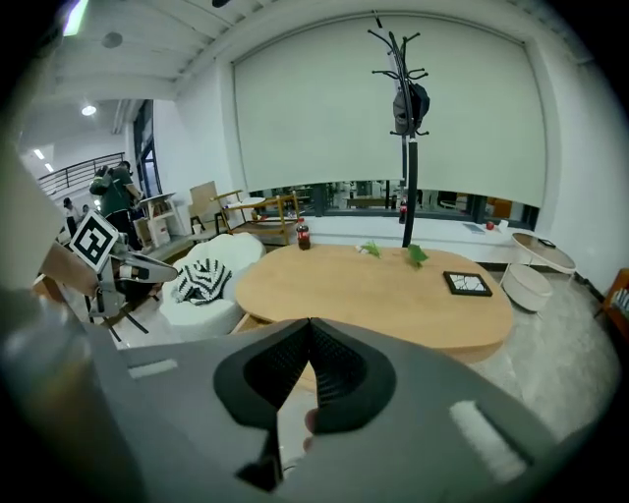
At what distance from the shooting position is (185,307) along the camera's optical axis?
2.279 feet

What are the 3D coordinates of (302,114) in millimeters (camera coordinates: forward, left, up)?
(1152, 72, 1229)

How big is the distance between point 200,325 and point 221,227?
1.179 m

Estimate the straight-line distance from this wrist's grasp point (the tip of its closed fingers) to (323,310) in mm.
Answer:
312

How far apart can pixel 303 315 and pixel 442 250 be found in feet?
4.297

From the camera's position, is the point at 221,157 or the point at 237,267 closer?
the point at 237,267

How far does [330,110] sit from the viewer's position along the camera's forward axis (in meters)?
1.058

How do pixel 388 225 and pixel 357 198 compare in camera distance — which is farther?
pixel 357 198

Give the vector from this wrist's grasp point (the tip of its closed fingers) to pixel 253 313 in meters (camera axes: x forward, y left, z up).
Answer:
(0.294, 0.160, -0.153)

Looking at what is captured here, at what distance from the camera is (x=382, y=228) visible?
46.53 inches

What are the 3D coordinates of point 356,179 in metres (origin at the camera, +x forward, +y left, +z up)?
(1.260, -0.421, 0.589)

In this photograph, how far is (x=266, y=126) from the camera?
1.311 meters

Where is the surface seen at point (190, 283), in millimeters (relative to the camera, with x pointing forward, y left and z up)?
(799, 774, -256)

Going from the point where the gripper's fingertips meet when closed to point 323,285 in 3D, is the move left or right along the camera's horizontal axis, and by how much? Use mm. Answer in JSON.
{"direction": "right", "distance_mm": 54}

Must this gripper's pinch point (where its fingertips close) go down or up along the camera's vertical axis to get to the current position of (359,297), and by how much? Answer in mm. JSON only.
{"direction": "down", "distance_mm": 105}

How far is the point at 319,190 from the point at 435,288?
1.318 meters

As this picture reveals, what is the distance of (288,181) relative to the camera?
59.32 inches

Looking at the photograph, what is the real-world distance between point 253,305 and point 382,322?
37.5 centimetres

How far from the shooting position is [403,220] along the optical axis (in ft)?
3.716

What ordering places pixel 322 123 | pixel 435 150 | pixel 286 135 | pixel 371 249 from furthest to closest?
pixel 286 135 → pixel 322 123 → pixel 435 150 → pixel 371 249

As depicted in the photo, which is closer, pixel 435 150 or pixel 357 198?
pixel 435 150

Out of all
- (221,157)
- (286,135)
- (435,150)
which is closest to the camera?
(435,150)

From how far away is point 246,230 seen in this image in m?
1.307

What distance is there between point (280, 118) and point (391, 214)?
1484mm

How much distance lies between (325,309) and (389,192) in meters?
1.661

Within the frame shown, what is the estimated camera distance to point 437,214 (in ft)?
3.913

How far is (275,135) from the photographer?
132.7 centimetres
